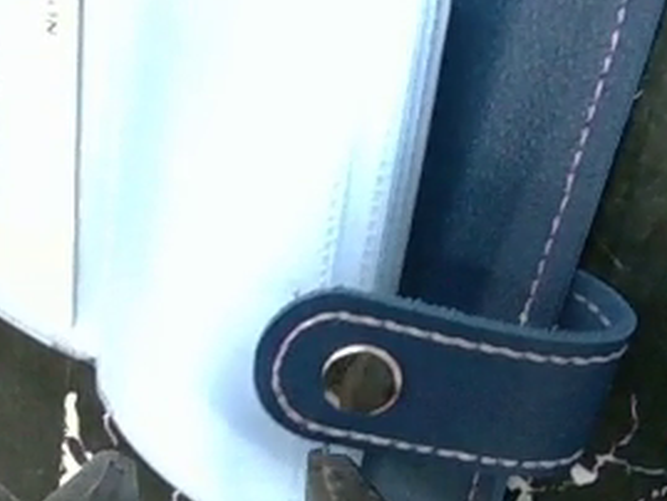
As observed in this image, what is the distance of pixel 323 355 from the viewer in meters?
0.130

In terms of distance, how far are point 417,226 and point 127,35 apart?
52 millimetres

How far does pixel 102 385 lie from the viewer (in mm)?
186

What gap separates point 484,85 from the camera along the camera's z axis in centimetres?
13.8

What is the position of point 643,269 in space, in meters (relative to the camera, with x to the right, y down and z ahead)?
(0.039, 0.003, 0.138)

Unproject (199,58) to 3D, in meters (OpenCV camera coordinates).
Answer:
(-0.018, -0.026, 0.147)

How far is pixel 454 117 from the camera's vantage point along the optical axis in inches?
5.55

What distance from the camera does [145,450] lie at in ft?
0.569

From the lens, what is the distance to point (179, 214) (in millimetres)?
157

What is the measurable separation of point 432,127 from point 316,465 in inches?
1.82

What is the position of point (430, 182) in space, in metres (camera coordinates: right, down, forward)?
(0.013, -0.009, 0.145)

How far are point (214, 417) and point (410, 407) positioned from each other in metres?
0.040

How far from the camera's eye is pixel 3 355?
0.237 meters

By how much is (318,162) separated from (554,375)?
0.039m

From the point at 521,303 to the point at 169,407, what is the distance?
0.059 meters

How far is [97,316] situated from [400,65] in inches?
3.43

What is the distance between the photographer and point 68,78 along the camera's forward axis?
0.177 m

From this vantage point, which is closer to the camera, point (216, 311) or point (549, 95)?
point (549, 95)

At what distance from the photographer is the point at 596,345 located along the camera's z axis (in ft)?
0.429
